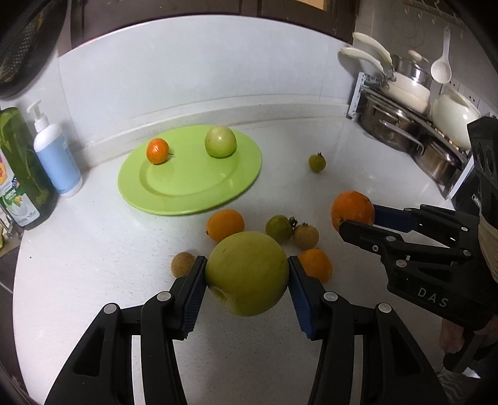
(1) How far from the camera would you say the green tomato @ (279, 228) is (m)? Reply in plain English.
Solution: The camera is separated from the green tomato @ (279, 228) by 0.186 meters.
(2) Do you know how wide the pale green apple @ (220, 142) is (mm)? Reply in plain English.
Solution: The pale green apple @ (220, 142) measures 48 millimeters across.
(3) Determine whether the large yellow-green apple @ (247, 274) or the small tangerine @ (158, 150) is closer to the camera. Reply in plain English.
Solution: Looking at the large yellow-green apple @ (247, 274) and the small tangerine @ (158, 150), what sits nearer the lens is the large yellow-green apple.
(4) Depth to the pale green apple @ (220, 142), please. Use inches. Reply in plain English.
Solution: Looking through the camera, the pale green apple @ (220, 142) is about 10.4 inches away.
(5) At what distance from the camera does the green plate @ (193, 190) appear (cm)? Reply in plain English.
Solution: In this image, the depth of the green plate @ (193, 190) is roughly 23.8 centimeters.
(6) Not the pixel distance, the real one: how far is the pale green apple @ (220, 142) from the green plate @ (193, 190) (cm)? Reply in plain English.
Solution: Between the pale green apple @ (220, 142) and the green plate @ (193, 190), the distance is 8.4 centimeters.
